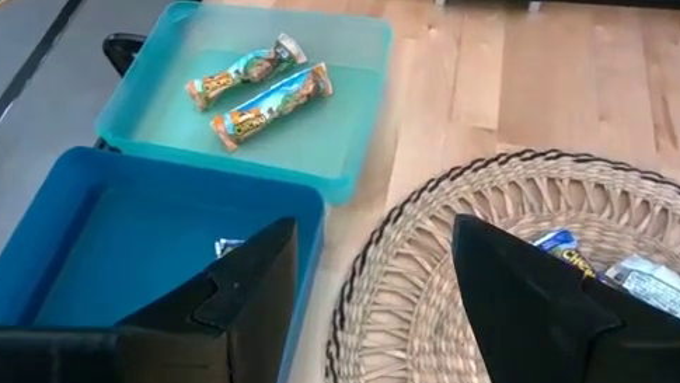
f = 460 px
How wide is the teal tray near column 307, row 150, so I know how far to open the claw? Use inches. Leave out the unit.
10.2
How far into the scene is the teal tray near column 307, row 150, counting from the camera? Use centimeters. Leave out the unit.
46.6
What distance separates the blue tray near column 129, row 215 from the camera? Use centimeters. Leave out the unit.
45.4
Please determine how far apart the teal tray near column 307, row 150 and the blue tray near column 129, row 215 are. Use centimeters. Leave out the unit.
19.0
